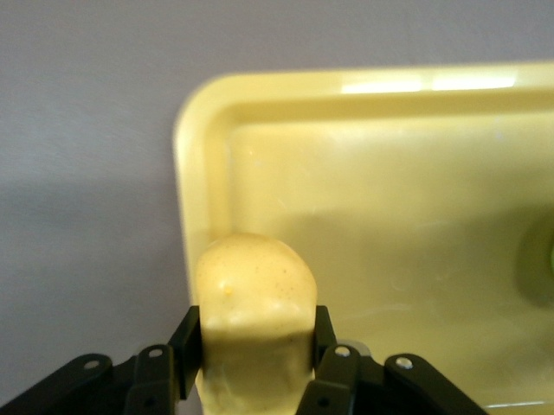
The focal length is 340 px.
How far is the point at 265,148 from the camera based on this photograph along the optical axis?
0.212 metres

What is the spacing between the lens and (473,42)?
0.666ft

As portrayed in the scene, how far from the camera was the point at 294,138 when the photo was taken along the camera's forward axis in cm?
21.2

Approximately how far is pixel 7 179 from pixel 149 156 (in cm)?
9.3

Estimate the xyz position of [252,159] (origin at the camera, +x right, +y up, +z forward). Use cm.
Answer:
(-1.7, 3.3, 21.4)

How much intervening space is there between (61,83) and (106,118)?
0.109 feet

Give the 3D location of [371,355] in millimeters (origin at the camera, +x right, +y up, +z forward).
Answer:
(66, -104, 240)

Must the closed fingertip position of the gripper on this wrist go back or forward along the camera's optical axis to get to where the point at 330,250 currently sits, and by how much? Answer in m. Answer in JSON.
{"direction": "forward", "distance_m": 0.061}

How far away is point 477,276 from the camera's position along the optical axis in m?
0.231

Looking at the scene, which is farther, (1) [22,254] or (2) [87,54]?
(1) [22,254]

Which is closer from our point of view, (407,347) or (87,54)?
(87,54)

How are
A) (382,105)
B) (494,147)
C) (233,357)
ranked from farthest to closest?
(494,147)
(382,105)
(233,357)

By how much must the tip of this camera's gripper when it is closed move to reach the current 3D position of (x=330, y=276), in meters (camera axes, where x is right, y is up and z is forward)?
(0.045, 0.018, 0.065)

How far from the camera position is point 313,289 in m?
0.153

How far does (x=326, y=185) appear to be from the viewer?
0.713 feet

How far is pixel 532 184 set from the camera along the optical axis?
8.64 inches

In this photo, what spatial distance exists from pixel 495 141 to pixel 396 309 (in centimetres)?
12.9

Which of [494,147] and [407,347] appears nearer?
[494,147]

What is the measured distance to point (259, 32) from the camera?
20.0 centimetres

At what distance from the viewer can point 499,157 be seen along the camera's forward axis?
0.710 ft

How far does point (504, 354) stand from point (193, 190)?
248 mm

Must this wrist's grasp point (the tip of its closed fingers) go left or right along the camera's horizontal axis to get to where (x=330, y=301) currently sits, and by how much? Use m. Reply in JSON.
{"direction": "right", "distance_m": 0.045}

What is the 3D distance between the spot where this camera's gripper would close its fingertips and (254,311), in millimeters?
33

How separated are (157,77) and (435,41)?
17.2 centimetres

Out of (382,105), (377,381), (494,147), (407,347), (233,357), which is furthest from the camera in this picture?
(407,347)

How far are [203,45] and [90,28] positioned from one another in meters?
0.068

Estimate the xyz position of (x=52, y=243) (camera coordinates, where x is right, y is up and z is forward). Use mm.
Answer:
(-151, -22, 222)
